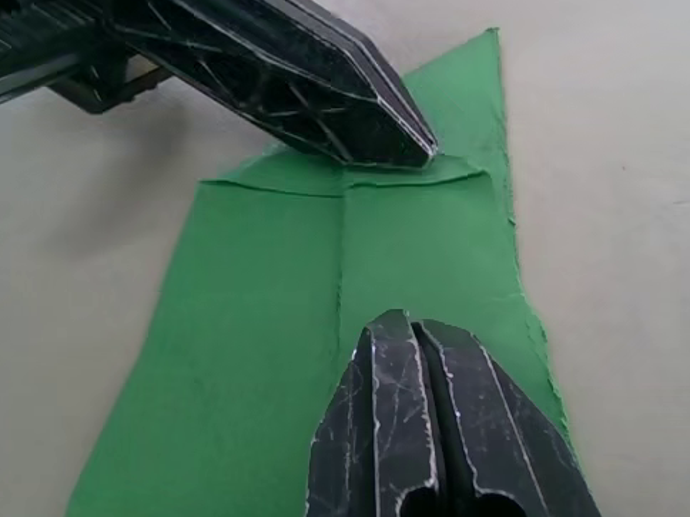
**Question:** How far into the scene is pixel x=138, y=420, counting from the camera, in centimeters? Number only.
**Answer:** 9.6

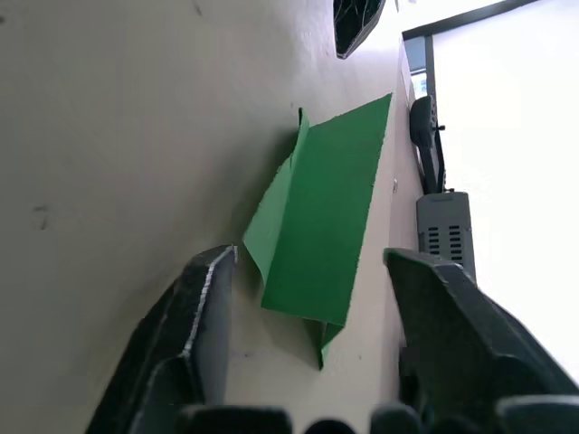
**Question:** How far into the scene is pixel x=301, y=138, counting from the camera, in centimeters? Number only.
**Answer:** 15.7

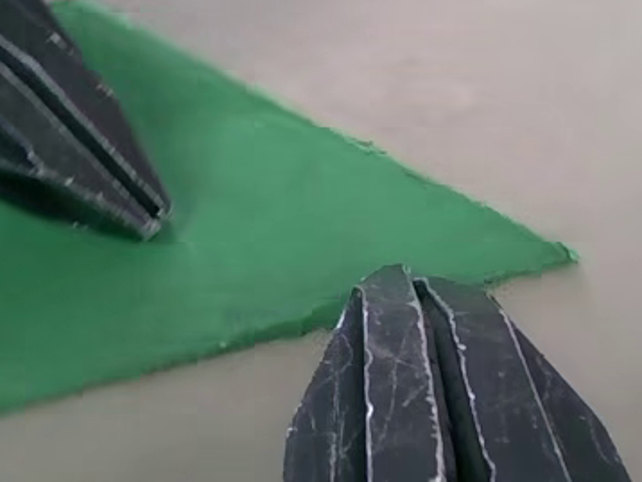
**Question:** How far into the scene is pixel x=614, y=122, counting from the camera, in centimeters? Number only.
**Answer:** 11.5

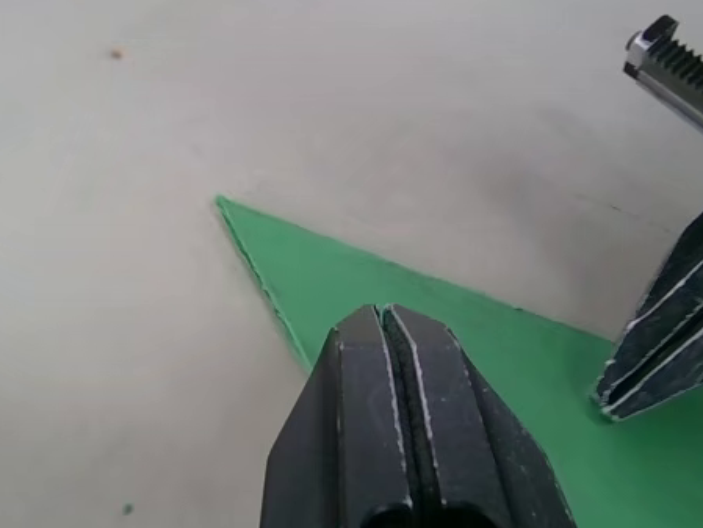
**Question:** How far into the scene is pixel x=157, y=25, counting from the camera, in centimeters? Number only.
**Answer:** 19.1

